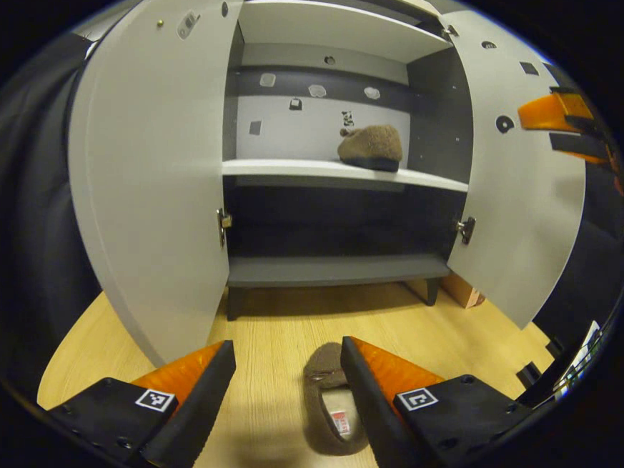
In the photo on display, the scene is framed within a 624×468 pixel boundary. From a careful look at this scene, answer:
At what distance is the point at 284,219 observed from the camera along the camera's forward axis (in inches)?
25.23

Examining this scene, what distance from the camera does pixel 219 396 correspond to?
0.09 meters

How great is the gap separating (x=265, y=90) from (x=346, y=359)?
65.4 cm

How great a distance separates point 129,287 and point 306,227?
1.721ft

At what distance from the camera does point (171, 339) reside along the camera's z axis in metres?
0.14

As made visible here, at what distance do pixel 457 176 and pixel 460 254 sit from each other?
0.642 feet

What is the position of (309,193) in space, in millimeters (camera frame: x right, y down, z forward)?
(-5, -126, 625)

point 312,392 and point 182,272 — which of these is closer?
point 182,272

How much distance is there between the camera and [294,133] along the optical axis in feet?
1.83

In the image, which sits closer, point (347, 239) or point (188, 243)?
point (188, 243)

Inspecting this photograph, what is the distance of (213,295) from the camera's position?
0.910 ft

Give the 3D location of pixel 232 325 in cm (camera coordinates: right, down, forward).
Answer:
(-15.4, 20.8, 40.1)

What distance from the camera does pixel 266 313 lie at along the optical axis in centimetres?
44.9

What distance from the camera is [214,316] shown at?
27.1cm

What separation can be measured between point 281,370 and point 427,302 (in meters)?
0.39

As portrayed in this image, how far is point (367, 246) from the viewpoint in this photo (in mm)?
522
